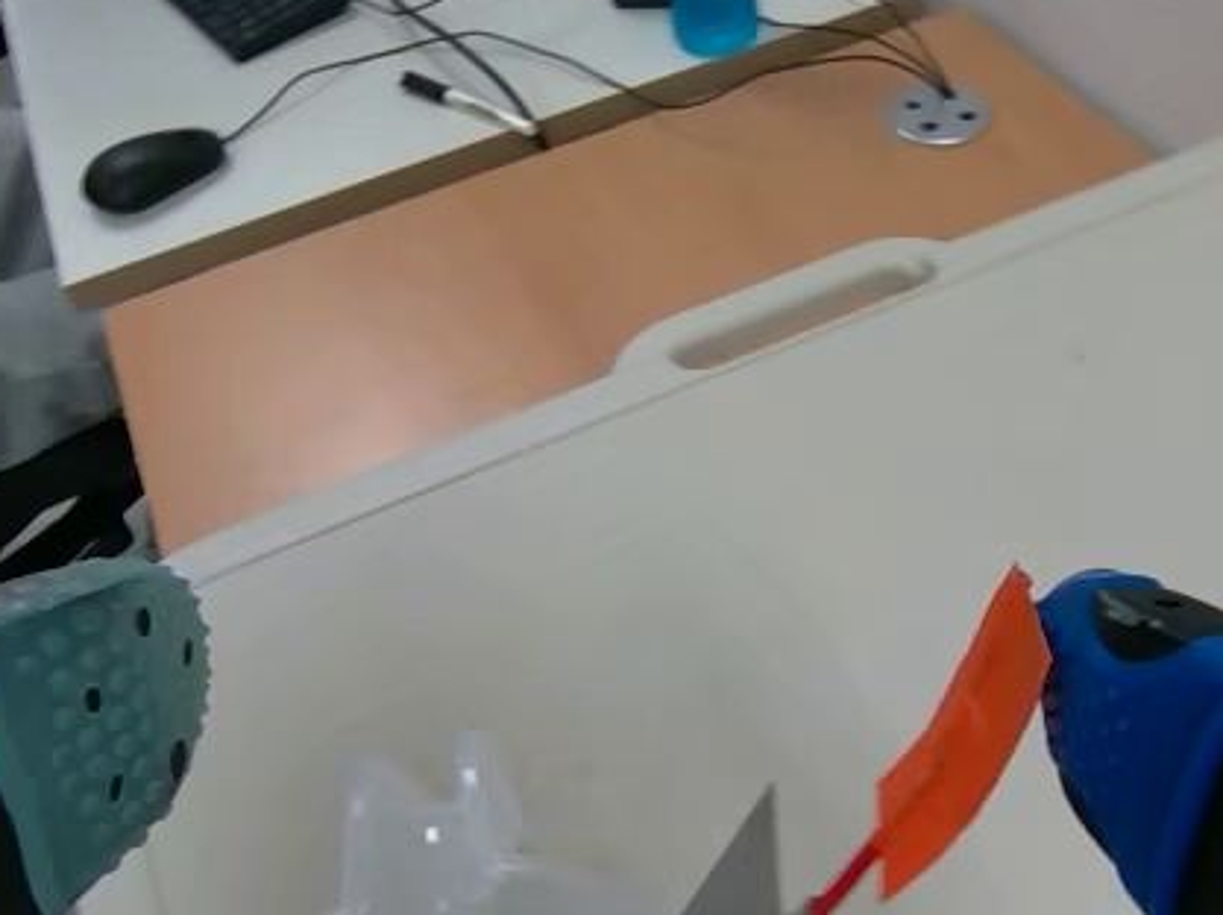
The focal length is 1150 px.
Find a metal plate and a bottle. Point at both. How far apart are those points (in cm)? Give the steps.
Metal plate: at (928, 118), depth: about 82.4 cm
Bottle: at (714, 1), depth: about 86.8 cm
Difference in the image plane: about 18.9 cm
Depth difference = 86.8 - 82.4 = 4.4 cm
Straight-line distance = sqrt(difference in the image plane^2 + depth difference^2) = sqrt(18.9^2 + 4.4^2) = 19.4 cm
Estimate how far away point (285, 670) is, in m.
0.34
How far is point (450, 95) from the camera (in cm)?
86.8
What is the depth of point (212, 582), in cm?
35.6
